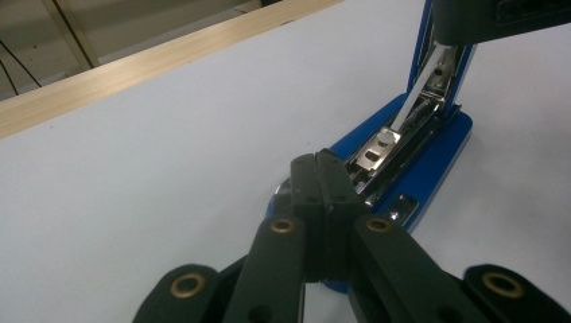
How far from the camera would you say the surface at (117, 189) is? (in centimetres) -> Roughly 15.8 centimetres from the viewpoint.
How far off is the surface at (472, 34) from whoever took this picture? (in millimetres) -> Around 98 millimetres.
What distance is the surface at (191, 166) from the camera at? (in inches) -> It's about 6.6 inches away.
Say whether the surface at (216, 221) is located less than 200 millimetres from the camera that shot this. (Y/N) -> Y
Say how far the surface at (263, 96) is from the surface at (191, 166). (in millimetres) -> Straight line: 78 millimetres.
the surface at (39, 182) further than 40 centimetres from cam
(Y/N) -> N
